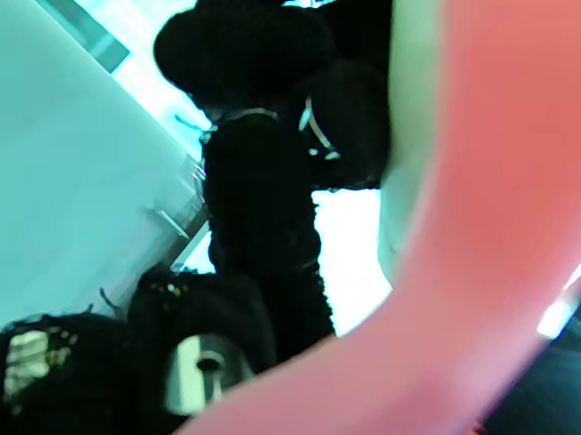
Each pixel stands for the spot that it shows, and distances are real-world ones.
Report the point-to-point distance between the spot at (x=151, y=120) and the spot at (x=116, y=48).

51 cm

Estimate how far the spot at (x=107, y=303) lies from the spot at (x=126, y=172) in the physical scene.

6 cm

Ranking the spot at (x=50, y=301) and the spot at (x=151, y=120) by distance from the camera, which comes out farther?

the spot at (x=151, y=120)

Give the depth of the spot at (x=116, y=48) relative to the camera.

66 cm

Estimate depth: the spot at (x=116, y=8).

66 cm

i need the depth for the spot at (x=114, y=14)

66 cm

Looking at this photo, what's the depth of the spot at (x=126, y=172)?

20 cm

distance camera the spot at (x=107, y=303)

19 cm

